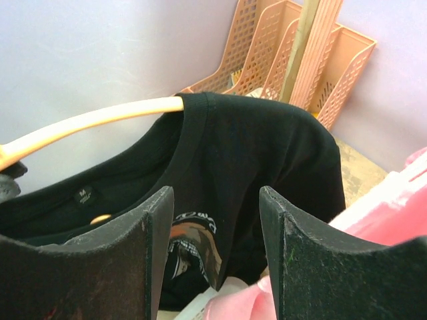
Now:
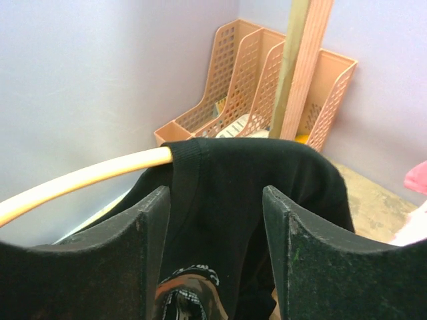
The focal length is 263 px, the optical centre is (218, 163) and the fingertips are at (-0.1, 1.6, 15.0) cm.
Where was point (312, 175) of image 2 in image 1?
[308, 140]
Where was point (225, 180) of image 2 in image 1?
[227, 132]
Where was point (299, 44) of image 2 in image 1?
[314, 16]
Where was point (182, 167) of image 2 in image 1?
[191, 116]
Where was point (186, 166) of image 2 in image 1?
[195, 115]
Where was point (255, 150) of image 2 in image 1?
[257, 108]
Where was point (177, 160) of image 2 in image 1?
[187, 109]
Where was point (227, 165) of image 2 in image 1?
[230, 119]
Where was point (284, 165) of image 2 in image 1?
[282, 126]
